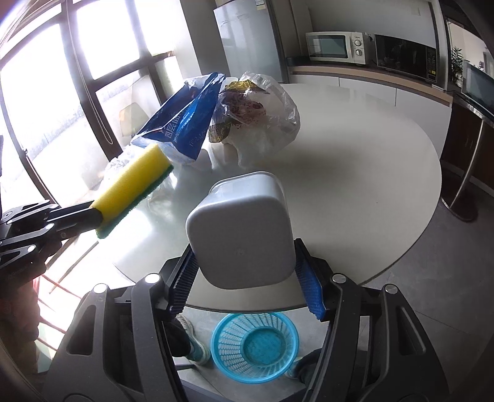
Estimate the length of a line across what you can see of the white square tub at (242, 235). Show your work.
Real span ≈ 5.4 cm
Edges: (190, 246), (290, 222)
Apparent span = √((290 − 190)² + (246 − 222)²) = 103 px
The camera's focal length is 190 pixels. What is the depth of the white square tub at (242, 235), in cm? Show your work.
Depth = focal length × real span / apparent span = 190 × 5.4 / 103 = 10.0 cm
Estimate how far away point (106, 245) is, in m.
0.203
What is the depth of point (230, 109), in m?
0.224
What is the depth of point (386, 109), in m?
0.338
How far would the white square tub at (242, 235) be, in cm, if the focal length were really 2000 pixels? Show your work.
Depth = focal length × real span / apparent span = 2000 × 5.4 / 103 = 104.9 cm
